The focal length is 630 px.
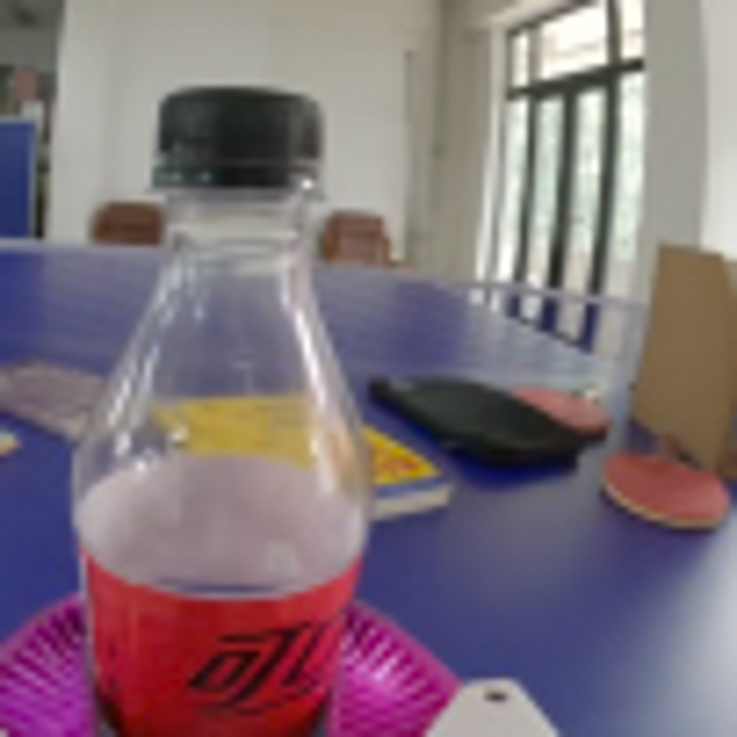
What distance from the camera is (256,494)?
0.300ft

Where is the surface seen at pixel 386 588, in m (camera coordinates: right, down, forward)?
(0.016, 0.138, 0.385)

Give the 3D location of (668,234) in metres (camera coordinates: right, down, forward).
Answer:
(1.580, -0.647, 2.923)

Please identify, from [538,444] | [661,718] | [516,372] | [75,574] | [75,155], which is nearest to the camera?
[661,718]

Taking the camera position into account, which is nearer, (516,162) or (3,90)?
(516,162)

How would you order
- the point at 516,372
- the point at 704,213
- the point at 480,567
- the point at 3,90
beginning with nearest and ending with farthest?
the point at 480,567, the point at 516,372, the point at 704,213, the point at 3,90

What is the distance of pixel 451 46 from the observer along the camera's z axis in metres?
6.016

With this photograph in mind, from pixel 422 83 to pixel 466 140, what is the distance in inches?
29.81

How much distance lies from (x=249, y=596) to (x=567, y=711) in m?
0.275

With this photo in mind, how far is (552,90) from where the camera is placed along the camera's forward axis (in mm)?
4770

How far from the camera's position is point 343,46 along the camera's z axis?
5743 mm

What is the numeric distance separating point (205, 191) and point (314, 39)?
6.417 metres

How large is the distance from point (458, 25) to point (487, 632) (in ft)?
22.055

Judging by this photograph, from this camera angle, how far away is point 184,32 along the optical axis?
5.282m

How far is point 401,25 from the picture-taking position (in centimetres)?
584.2

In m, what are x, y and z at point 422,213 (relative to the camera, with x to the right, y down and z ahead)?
(0.607, -1.587, 6.434)

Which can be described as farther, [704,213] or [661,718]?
[704,213]

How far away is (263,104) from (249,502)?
6.0cm

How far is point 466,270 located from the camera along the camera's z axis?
610.5 cm

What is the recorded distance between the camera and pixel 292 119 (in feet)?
0.301

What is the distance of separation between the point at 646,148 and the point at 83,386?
3254 mm

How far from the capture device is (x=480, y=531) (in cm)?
47.8

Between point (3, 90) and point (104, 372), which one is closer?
point (104, 372)
